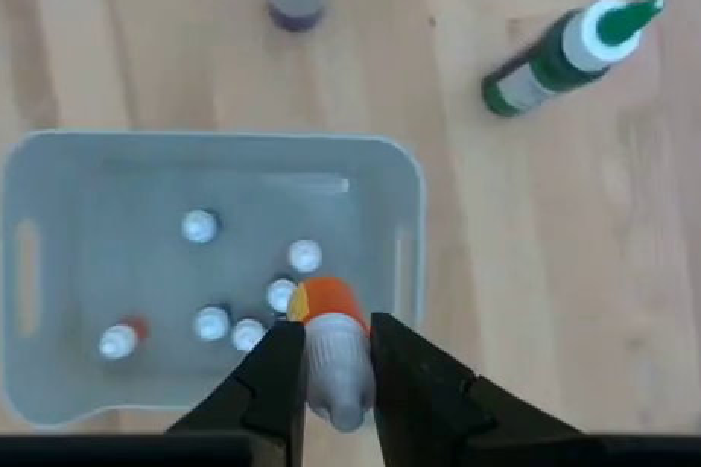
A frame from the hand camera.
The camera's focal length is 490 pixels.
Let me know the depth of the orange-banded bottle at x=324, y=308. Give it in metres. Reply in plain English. The estimated depth of the orange-banded bottle at x=324, y=308 from the camera is 0.11 m.
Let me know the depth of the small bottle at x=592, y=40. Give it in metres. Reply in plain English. The estimated depth of the small bottle at x=592, y=40 from the camera is 0.21 m.
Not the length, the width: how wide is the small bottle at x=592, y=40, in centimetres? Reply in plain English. A gripper closing on the small bottle at x=592, y=40 needs an opening of about 3 cm.
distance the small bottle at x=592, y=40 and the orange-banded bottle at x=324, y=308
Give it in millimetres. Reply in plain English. Straight-line distance, the small bottle at x=592, y=40 to the orange-banded bottle at x=324, y=308: 190 mm.
